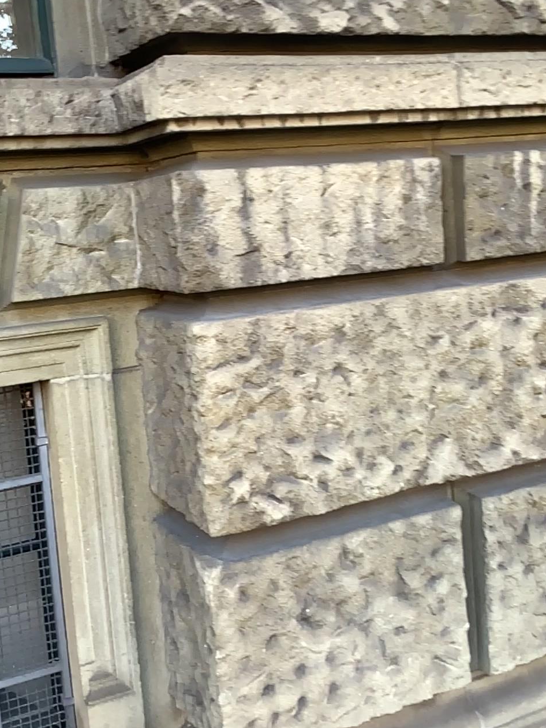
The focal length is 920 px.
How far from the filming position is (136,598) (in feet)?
7.53

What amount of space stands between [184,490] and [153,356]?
1.00ft

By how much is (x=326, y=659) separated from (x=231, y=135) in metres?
1.17

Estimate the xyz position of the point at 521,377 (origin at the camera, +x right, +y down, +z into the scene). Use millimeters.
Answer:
(602, 33, 2237)

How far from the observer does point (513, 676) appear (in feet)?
7.79

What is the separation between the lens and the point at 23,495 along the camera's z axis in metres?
2.27

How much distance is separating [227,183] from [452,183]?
21.7 inches

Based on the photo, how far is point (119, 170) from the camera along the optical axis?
1.99 meters

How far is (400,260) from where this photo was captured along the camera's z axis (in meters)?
2.05

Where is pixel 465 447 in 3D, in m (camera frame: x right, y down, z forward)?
(0.45, 0.20, 2.19)

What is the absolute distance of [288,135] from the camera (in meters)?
1.97

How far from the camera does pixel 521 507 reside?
2.31m

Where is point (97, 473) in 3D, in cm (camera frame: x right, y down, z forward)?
(-41, 26, 218)

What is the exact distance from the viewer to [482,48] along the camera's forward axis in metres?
2.06

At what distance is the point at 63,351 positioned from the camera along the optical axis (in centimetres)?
209

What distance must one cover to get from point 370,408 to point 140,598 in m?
0.76

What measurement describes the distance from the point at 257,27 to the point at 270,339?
25.1 inches

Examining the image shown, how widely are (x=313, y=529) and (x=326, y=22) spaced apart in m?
1.11
